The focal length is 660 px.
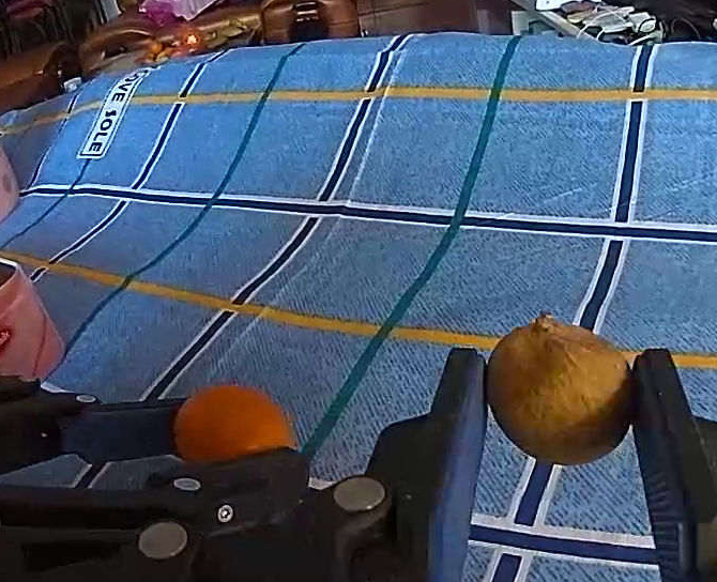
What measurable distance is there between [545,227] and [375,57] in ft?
0.547

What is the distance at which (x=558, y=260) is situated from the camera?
0.900 feet

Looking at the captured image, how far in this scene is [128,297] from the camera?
32.9 cm

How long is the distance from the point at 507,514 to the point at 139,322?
0.199m

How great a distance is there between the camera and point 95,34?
10.815 ft

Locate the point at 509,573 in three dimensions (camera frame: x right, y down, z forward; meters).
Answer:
(0.037, 0.079, 0.166)

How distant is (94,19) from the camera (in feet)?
12.178

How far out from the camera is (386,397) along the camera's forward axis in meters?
0.236

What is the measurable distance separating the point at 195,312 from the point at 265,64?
200 millimetres

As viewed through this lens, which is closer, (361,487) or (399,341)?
(361,487)

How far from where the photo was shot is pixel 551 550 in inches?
6.63

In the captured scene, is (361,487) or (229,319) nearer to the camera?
(361,487)

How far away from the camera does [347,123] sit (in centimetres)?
37.2

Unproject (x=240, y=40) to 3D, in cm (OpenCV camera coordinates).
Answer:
(-59.2, -111.0, 285.3)

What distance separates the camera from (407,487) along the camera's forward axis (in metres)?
0.085

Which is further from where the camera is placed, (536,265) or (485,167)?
(485,167)

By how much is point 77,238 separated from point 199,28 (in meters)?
2.892

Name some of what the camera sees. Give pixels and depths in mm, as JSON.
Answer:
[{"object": "round brown fruit", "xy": [560, 388], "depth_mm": 106}]
